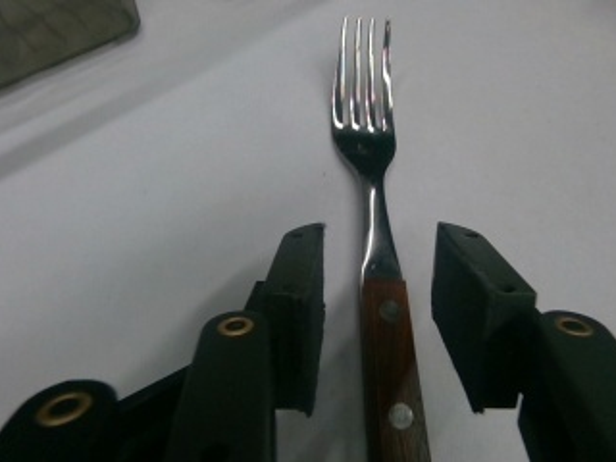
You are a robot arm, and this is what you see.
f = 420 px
the fork near [378, 289] z-depth (meters) ... 0.12
more distant of point [443, 41] / point [536, 339] ... point [443, 41]
line length the fork near [378, 289] to point [201, 37] (meters) ... 0.13
depth order point [449, 410] vs point [129, 68] - farther ... point [129, 68]
distance from point [499, 58] to point [449, 410] (meters) ... 0.16
estimated depth of point [201, 37] (meters) ... 0.18
point [443, 41] → point [601, 255] length (meters) ... 0.12
farther item, point [499, 58] vs point [601, 255] ... point [499, 58]
